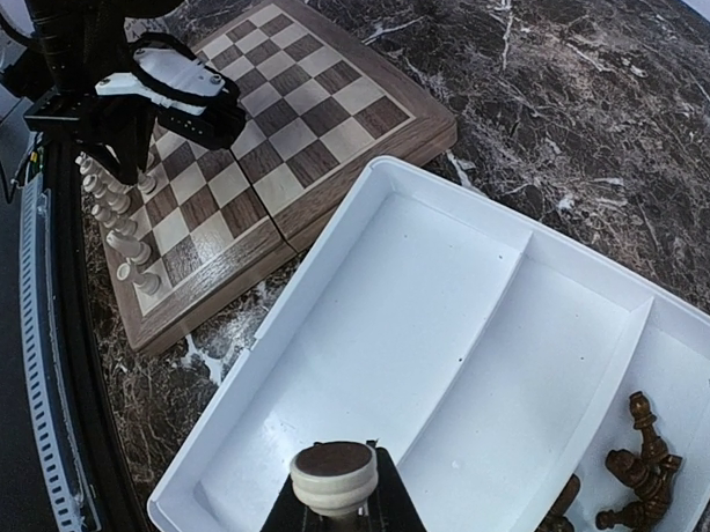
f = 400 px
Find the distance between the point at (381,334) and the camera. Measure in cm. Round it.
=> Around 24 centimetres.
Which of these is closer to the viewer: the point at (579,255) or the point at (316,224)?
=> The point at (579,255) sits closer.
In this picture, how far from the camera is the point at (467,412)? Measure in cm. Round it.
=> 21 centimetres.
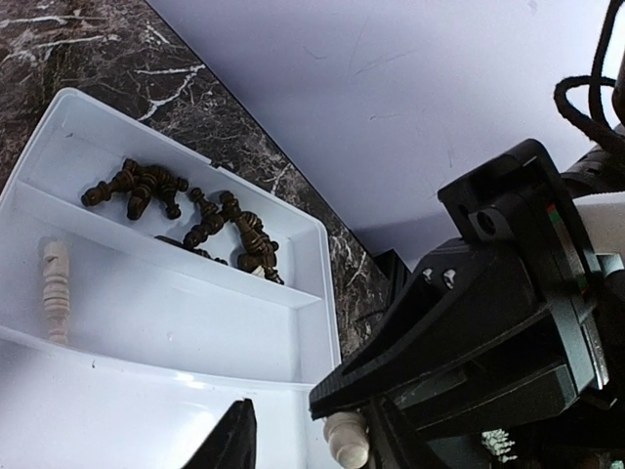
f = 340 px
Find the distance between the point at (260,433) and the camera. Measure in cm. Round it.
=> Around 23 centimetres.
Which of these is closer to the viewer: the point at (52,434) or the point at (499,131)?
=> The point at (52,434) sits closer.
In this picture, how far from the camera is the point at (75,108)? Measure in cm. Round it.
=> 19 centimetres.
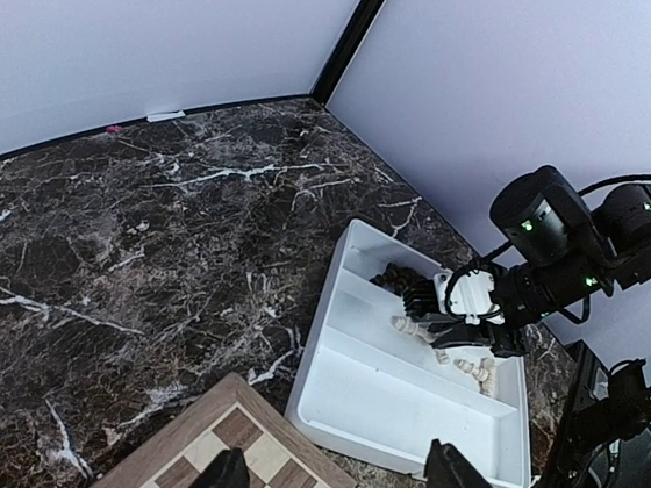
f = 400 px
Find the distance between the point at (373,245) and the camera. Measure in cm. Round it.
=> Around 51 centimetres.
Which of these is closer to the viewer: the point at (573,38) or the point at (105,466)?
=> The point at (105,466) sits closer.
In this picture, how far from the camera is the point at (14,216)? Measure in cm. Round it.
=> 33 centimetres.
